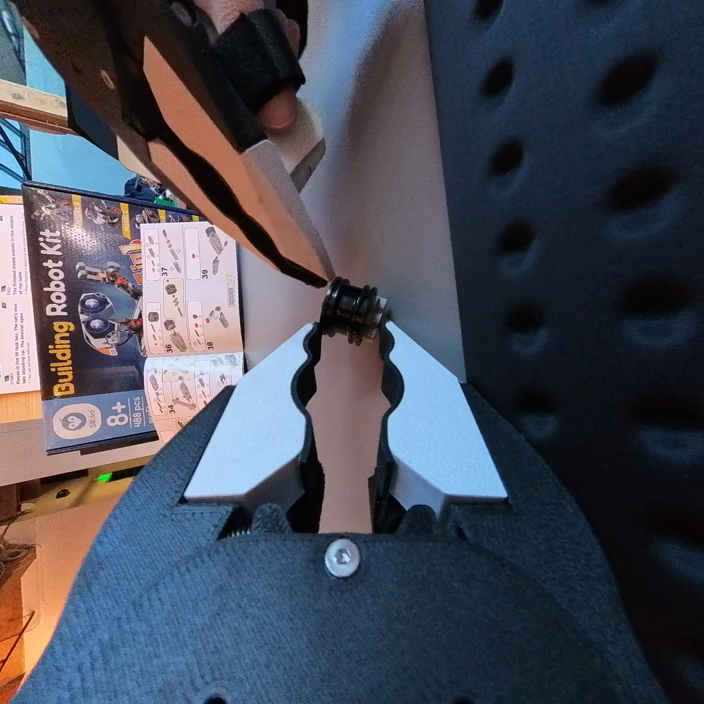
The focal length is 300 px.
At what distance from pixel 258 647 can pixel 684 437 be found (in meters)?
0.08

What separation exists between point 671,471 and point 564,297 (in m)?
0.04

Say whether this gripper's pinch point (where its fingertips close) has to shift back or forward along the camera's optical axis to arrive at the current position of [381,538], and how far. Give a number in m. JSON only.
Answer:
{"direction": "back", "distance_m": 0.100}

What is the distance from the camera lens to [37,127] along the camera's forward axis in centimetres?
227.8

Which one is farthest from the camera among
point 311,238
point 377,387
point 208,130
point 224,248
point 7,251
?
point 7,251

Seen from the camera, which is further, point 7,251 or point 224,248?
point 7,251

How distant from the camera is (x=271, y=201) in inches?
4.81

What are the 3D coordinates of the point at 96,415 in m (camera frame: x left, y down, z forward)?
(0.323, 0.080, 0.374)

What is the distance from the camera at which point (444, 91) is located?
0.10 m

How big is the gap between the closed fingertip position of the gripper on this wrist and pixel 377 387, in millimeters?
41

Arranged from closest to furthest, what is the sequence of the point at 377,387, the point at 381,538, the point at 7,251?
the point at 381,538 → the point at 377,387 → the point at 7,251

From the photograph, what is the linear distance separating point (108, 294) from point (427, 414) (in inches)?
18.02

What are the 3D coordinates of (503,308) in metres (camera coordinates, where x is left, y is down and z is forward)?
(-0.042, -0.012, 0.082)

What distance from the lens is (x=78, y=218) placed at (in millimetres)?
366

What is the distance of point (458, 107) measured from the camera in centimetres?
9.1

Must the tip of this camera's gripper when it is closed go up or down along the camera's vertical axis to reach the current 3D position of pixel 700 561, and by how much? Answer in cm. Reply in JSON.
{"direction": "down", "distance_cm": 5.2}

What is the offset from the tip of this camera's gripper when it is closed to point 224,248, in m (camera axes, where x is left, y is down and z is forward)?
(0.176, -0.129, 0.255)

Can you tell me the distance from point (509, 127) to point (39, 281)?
19.28 inches

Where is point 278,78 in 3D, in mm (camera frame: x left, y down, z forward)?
(27, -103, 111)

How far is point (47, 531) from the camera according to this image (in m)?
4.51

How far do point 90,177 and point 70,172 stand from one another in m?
0.19

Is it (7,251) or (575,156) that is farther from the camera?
(7,251)

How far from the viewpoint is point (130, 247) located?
0.39 m

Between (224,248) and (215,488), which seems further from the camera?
(224,248)

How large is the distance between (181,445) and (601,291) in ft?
0.34

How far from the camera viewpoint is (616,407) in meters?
0.06

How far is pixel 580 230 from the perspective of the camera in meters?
0.07
